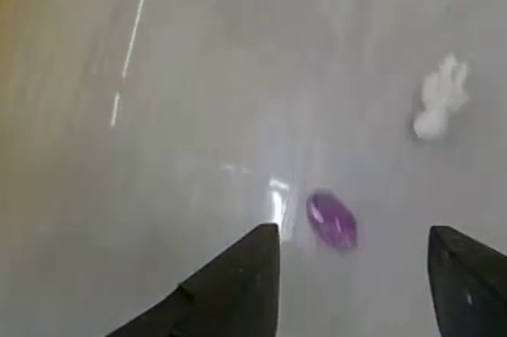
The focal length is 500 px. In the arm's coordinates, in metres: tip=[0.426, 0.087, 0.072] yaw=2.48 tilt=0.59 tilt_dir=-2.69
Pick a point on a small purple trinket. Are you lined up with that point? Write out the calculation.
Small purple trinket: at (331, 218)
Going straight down, the gripper lands at: (280, 248)
Offset right in the image ≈ 0.019 m
Offset up in the image ≈ 0.011 m
Image right, in the arm's axes = (cos(yaw), sin(yaw)) = (cos(2.48), sin(2.48)) = (-0.789, 0.614)
Image up, in the arm's axes = (-sin(yaw), cos(yaw)) = (-0.614, -0.789)
Move = offset right * image right + offset up * image up = 0.019 * (-0.789, 0.614) + 0.011 * (-0.614, -0.789) = (-0.022, 0.003) m
Goal = tip + move = (0.426, 0.087) + (-0.022, 0.003) = (0.404, 0.090) m
Distance to move = sqrt((-0.022)^2 + 0.003^2) = 0.022 m
Lined up (within 0.02 m)? 0.022 >= 0.02, so no
